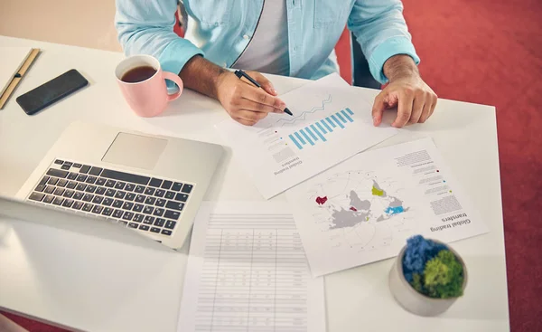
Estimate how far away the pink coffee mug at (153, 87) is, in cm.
75.5
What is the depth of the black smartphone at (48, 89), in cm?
83.3
